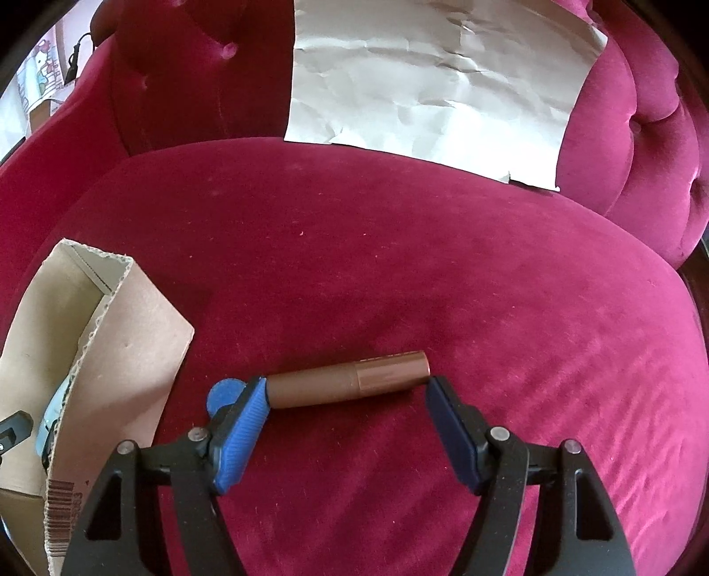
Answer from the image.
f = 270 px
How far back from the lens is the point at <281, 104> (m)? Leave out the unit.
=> 0.253
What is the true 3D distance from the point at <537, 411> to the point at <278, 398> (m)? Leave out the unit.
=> 0.138
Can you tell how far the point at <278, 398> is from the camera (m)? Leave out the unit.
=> 0.112
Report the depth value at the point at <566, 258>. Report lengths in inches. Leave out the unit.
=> 6.8
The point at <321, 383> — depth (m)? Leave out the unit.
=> 0.114
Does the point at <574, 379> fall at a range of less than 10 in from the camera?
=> yep
